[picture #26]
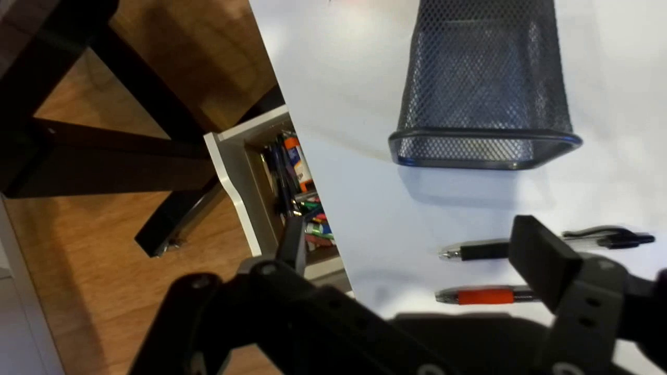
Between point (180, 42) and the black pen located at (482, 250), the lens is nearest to the black pen located at (482, 250).
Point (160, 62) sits 115.2 cm from the camera.
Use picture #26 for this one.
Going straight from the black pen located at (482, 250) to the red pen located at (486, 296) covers 3.5 cm.
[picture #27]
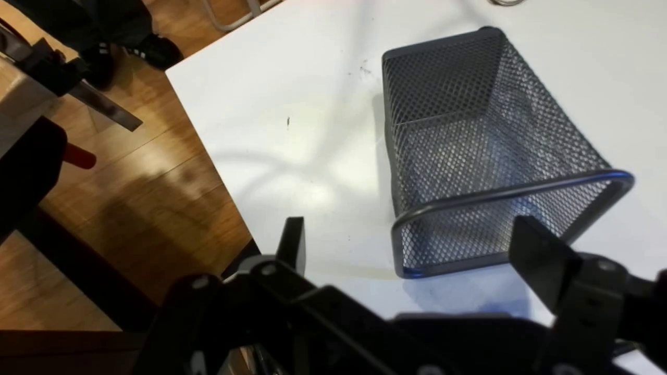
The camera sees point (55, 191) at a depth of 117.2 cm.
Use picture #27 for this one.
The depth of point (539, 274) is 13.7 cm.
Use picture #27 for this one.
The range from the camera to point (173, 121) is 121.2 cm.
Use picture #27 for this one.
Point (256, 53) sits 31.3 cm from the camera.
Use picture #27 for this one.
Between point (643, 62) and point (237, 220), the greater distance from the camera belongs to point (237, 220).
